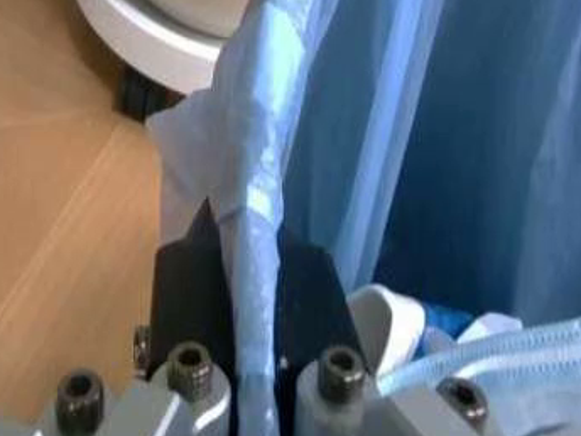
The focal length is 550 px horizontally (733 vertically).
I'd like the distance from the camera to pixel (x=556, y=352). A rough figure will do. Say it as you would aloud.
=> eight inches
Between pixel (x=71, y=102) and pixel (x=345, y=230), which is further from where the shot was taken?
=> pixel (x=71, y=102)
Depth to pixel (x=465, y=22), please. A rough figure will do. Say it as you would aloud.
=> nine inches
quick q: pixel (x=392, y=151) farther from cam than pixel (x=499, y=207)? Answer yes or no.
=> no
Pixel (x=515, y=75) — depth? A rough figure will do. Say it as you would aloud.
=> nine inches
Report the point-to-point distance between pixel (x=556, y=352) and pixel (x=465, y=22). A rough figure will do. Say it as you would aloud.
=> four inches
